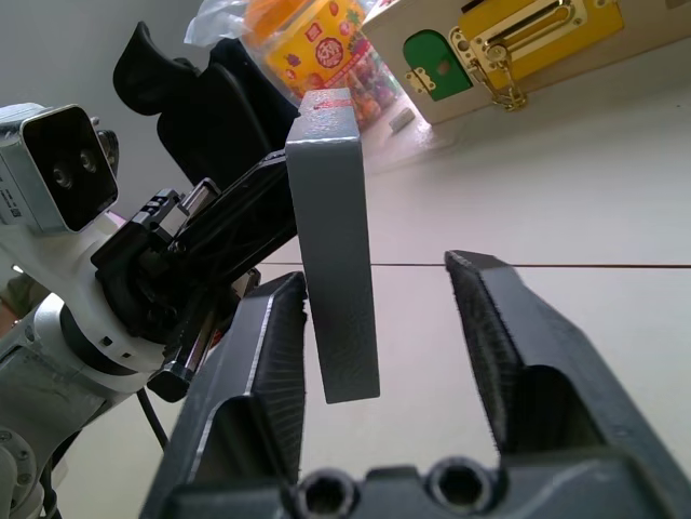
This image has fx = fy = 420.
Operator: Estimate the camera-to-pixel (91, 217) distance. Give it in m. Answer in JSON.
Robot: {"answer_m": 0.162}
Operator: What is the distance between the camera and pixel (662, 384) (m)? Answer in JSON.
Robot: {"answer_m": 0.177}
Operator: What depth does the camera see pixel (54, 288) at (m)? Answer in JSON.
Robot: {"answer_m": 0.162}
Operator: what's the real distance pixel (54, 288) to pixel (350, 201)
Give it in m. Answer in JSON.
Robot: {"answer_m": 0.138}
